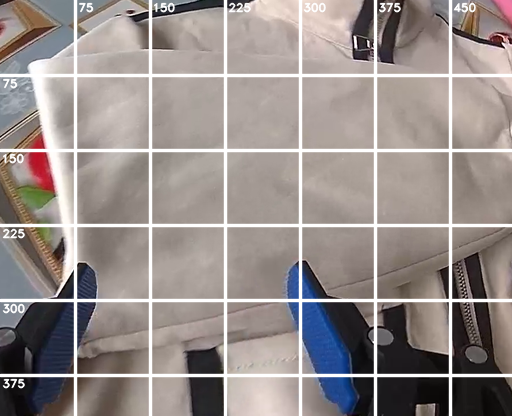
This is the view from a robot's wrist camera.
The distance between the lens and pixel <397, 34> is 26.5cm.
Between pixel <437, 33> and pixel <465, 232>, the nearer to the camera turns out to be pixel <465, 232>.
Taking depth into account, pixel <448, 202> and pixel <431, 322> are 7.5cm apart.
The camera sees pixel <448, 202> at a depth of 20.4cm.
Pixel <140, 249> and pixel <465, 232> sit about 18.7cm from each other.
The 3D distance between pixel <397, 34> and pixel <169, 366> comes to 30.0cm.
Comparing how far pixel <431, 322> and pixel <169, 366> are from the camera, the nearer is pixel <169, 366>.
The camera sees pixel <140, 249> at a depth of 15.9cm.
